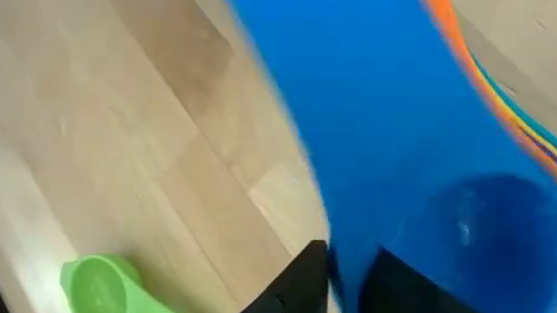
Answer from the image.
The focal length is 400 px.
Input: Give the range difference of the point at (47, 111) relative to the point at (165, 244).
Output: Seen from the camera, the point at (47, 111) lies further off than the point at (165, 244) by about 5.7 centimeters.
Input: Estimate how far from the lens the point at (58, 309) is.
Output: From where the picture was taken, the point at (58, 309) is about 30.3 centimeters away.
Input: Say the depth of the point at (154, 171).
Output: The range from the camera to the point at (154, 171) is 26.1 centimeters.
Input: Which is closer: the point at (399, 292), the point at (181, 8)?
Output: Comparing the point at (399, 292) and the point at (181, 8), the smaller distance from the camera belongs to the point at (399, 292).
